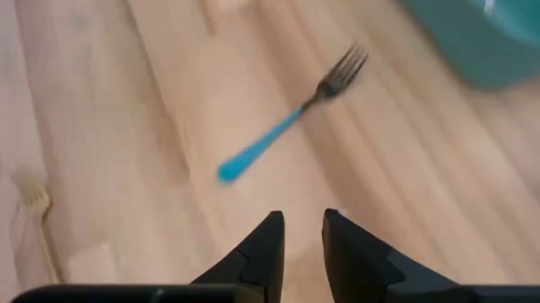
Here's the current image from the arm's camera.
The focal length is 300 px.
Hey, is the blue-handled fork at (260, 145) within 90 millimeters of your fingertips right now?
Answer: no
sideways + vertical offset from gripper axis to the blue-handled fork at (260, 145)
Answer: left 27 millimeters, then down 23 millimeters
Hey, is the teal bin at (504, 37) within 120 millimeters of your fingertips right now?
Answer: no
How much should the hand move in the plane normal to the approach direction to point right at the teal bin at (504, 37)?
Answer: right 143 millimeters, then up 67 millimeters
